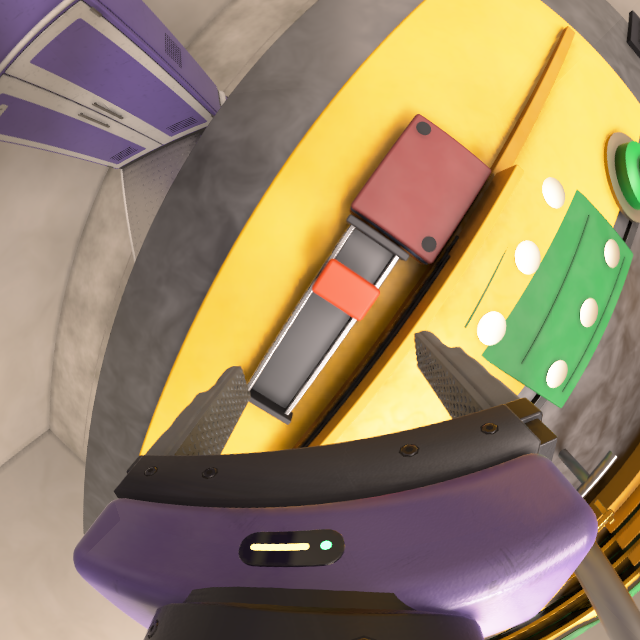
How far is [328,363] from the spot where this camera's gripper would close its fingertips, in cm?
15.9

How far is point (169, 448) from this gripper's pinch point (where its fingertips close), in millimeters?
109

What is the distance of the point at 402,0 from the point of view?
226mm

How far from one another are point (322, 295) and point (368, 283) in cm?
4.2

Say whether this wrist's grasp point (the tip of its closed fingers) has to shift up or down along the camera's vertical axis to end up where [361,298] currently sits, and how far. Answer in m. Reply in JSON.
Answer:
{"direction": "up", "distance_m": 0.049}

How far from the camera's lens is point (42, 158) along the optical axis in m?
0.68

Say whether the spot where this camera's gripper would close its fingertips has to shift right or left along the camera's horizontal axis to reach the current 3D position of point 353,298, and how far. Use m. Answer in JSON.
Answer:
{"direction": "right", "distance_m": 0.024}

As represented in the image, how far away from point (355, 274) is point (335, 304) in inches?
1.27

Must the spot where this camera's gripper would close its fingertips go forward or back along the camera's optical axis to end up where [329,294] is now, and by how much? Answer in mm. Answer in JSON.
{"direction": "forward", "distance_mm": 79}

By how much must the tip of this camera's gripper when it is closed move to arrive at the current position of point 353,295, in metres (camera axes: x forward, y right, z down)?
(0.078, 0.024, -0.052)

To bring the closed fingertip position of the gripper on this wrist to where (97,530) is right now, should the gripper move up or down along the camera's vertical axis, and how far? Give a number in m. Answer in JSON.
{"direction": "down", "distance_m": 0.020}

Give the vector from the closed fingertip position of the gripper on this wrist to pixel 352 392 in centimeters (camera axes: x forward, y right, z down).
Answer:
(12.5, 2.9, 4.8)

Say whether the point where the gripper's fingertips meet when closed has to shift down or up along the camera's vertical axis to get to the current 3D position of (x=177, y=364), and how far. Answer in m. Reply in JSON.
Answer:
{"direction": "down", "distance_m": 0.028}

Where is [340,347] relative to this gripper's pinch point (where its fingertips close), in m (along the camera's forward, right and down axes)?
(0.152, 0.018, 0.001)

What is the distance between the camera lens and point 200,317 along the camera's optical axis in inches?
13.26

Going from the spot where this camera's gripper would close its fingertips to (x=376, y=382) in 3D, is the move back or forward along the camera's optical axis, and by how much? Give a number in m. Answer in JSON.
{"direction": "forward", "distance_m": 0.094}

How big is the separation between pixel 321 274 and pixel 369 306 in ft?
0.17

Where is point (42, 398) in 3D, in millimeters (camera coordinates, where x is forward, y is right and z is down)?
(1382, -1965, 556)

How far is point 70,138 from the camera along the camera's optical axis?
53.6 centimetres

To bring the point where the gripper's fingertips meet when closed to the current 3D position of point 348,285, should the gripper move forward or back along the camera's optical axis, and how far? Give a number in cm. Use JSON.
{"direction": "forward", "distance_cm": 7.6}
